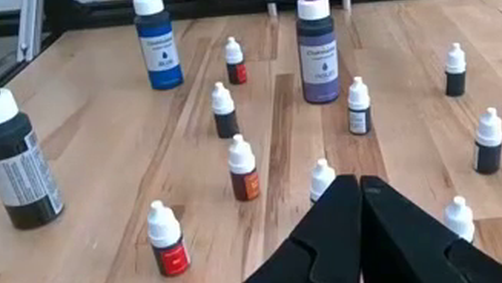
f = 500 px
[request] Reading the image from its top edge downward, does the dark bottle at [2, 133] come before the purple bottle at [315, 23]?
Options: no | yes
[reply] no
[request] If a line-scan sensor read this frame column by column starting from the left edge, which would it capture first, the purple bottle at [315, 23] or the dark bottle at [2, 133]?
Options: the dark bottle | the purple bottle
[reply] the dark bottle
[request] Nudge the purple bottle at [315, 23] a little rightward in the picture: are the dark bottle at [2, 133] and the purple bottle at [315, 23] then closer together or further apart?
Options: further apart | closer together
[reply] further apart
